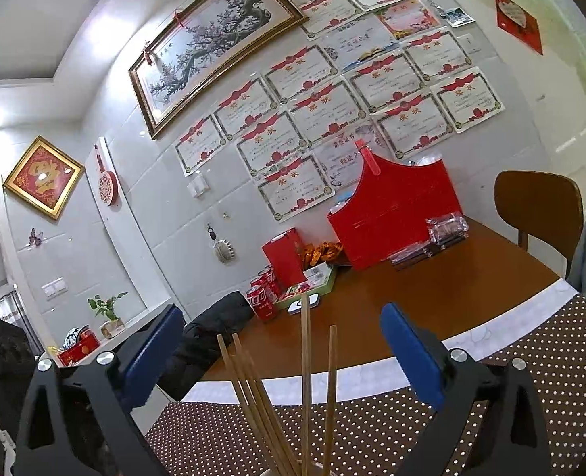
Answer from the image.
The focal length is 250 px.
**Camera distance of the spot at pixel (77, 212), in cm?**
119.1 cm.

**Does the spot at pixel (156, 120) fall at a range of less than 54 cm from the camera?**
No

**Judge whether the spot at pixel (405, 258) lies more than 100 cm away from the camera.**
No

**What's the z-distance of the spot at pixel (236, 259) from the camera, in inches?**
45.5 in from the camera.

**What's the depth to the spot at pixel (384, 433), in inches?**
Around 8.6 in.

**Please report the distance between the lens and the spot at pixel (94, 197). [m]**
Somewhere near 1.332 m.

